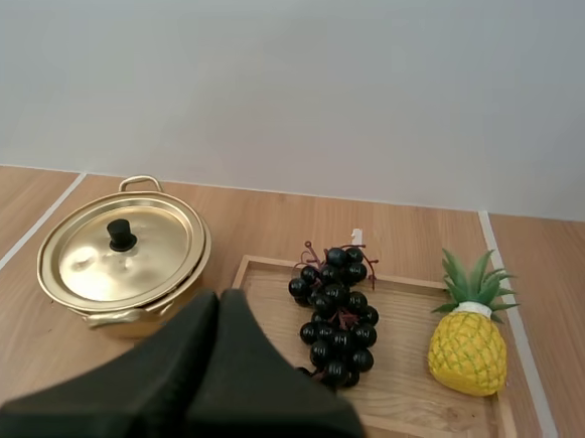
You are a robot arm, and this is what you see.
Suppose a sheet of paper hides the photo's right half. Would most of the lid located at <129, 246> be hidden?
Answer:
no
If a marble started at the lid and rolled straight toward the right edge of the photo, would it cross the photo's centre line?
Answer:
yes
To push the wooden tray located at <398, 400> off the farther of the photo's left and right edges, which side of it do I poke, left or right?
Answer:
right
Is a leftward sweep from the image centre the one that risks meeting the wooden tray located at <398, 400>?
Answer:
no
